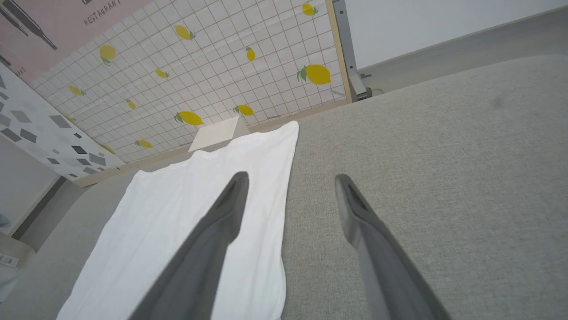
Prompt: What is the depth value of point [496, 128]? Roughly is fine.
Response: 0.23 m

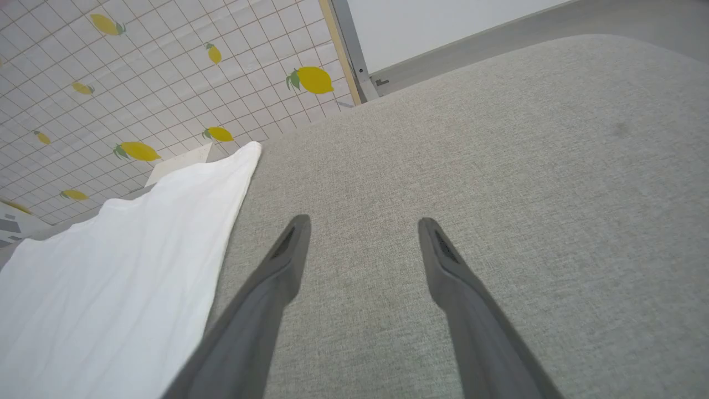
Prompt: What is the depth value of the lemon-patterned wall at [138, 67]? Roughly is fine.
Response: 0.66 m

